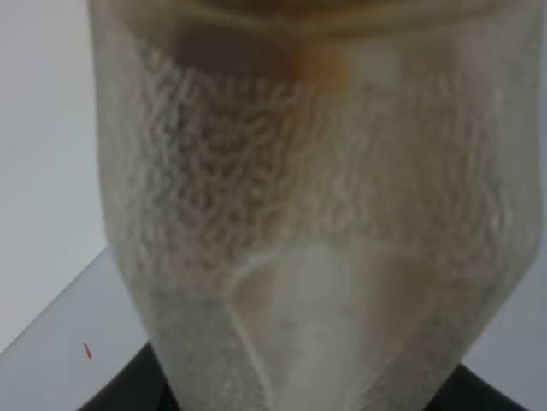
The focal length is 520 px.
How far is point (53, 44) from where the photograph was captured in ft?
0.67

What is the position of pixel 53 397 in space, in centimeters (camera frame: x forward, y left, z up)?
(39.5, 16.7, -14.4)

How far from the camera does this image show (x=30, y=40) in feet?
0.64

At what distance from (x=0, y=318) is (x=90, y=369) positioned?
0.09 m

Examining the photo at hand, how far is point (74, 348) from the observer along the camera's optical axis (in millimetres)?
395

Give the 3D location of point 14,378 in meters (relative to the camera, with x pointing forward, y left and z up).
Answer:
(0.386, 0.191, -0.126)

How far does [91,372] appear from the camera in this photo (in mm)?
400

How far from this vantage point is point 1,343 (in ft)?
1.18

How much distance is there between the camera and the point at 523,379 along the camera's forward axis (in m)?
0.33

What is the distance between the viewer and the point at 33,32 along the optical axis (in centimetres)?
19.3

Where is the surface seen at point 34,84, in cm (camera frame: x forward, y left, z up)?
(21.0, 9.6, 4.9)

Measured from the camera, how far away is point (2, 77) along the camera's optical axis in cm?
19.7

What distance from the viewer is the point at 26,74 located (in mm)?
204
